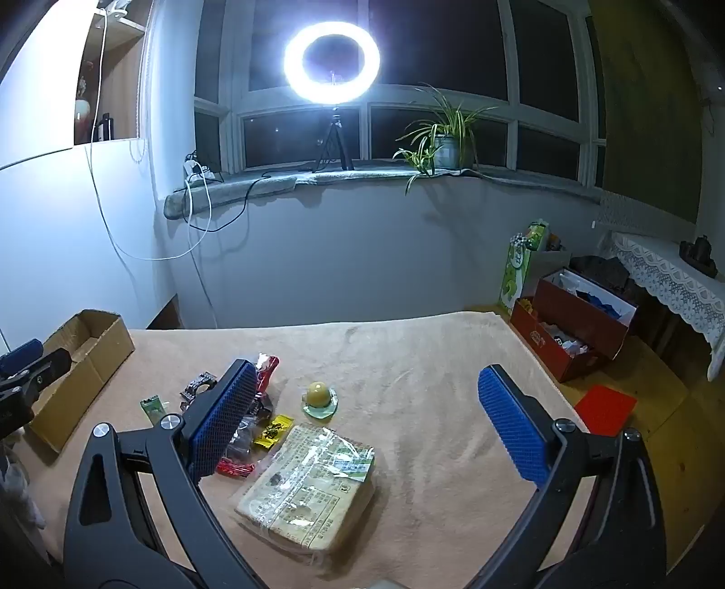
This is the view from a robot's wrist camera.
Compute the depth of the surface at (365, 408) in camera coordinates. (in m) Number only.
0.279

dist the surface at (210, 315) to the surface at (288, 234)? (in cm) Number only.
39.8

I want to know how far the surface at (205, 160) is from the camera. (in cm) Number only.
109.4

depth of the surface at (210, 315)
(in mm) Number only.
834

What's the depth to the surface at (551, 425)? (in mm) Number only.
63

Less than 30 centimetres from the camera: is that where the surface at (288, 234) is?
nope

